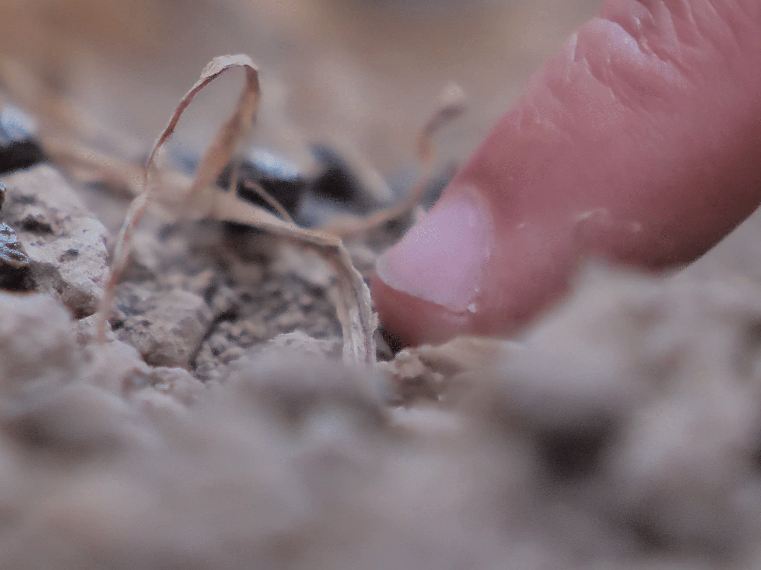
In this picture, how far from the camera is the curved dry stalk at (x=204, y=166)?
0.102m from the camera.
